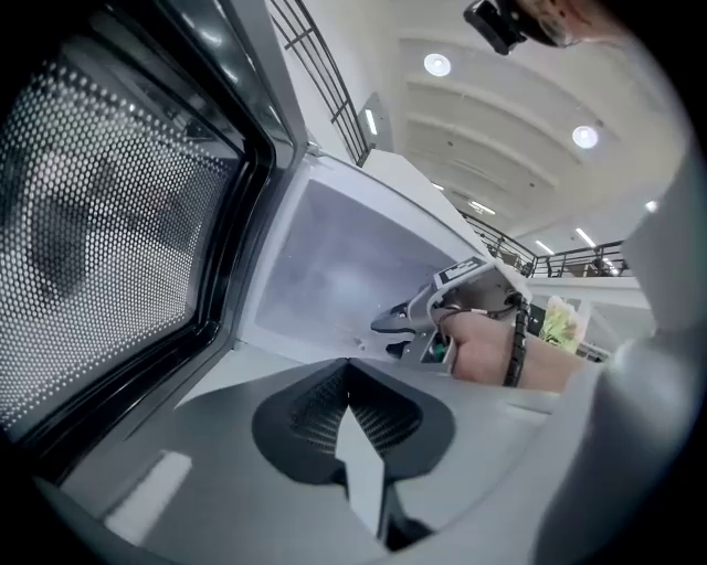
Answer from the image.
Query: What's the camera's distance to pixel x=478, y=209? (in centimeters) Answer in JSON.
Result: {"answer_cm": 503.0}
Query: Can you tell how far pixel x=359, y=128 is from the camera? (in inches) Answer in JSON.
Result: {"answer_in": 120.1}
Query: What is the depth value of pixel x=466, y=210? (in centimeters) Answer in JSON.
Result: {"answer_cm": 516.0}
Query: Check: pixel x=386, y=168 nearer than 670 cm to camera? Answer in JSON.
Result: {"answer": true}
